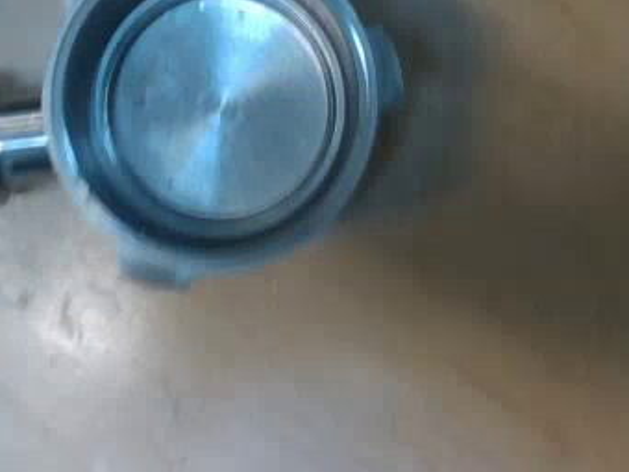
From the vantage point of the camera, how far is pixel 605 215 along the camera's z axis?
0.762ft

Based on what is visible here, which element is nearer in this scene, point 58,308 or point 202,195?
point 202,195

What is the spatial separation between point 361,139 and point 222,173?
30 millimetres

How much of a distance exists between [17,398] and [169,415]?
34 mm

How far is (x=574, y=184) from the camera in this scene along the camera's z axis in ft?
0.761

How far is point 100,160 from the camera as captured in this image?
0.678ft

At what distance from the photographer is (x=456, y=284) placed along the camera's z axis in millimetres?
236

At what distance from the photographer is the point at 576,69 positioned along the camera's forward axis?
9.04 inches

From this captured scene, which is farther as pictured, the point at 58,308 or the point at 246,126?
the point at 58,308

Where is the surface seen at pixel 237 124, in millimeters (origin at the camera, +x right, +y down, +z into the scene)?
(-15, -21, 216)

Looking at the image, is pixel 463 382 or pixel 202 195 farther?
pixel 463 382

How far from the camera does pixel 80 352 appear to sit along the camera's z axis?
244 millimetres

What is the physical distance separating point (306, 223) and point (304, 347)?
1.57 inches

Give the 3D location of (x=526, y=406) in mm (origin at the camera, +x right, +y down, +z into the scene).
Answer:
(44, 35, 238)

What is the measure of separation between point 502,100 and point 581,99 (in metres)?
0.015

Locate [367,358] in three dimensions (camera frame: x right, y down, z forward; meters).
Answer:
(0.011, 0.026, 0.239)

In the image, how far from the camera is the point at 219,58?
0.214 m

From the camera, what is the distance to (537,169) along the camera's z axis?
0.762 feet

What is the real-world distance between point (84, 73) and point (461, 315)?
0.092 metres

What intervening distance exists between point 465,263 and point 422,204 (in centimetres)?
1.5

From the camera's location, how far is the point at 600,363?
23.5 centimetres
